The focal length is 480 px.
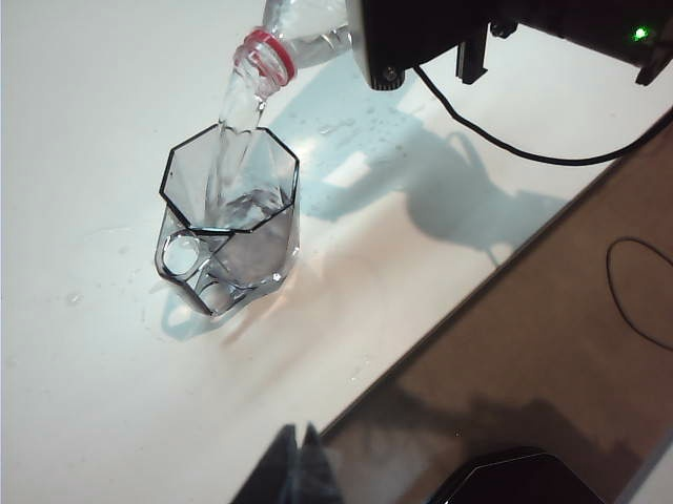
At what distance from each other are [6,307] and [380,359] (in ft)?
0.886

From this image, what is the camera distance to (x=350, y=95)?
458 mm

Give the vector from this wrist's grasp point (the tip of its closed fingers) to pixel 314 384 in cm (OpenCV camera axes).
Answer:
(-1.2, 5.2, 23.3)

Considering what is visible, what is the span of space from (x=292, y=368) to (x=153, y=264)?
0.444 feet

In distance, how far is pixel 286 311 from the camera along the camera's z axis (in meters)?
0.351

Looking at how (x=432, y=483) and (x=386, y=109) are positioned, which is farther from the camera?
(x=386, y=109)

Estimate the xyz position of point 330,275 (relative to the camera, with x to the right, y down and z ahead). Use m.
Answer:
(-0.011, 0.017, 0.367)

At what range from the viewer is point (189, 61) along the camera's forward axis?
0.469 m

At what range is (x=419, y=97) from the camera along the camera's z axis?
0.461 metres

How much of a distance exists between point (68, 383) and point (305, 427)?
0.528 feet

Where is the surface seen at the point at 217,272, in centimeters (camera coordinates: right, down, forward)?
(-8.1, 1.2, 30.0)

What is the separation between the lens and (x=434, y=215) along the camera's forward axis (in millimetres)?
397

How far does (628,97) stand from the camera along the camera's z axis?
1.554ft

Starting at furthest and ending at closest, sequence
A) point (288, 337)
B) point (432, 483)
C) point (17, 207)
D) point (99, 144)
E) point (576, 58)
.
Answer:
1. point (576, 58)
2. point (99, 144)
3. point (17, 207)
4. point (288, 337)
5. point (432, 483)

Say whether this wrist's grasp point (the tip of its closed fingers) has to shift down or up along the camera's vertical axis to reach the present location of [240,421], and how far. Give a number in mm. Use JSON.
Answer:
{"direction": "down", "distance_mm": 73}

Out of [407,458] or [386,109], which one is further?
[386,109]

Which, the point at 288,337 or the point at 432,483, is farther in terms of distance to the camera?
the point at 288,337

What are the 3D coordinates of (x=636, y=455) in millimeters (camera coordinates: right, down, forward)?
(201, 140, 331)

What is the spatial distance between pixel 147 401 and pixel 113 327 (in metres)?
0.062

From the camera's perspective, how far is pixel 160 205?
390mm

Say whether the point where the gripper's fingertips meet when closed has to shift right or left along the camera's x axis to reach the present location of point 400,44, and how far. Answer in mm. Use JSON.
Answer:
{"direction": "right", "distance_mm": 39}

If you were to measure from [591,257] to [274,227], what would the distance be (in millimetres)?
278

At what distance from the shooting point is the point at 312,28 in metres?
0.262

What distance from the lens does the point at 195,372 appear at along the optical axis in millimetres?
328

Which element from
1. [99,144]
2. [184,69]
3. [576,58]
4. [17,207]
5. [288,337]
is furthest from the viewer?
[576,58]

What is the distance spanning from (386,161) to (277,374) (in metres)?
0.207

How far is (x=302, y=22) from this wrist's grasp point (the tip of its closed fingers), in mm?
231
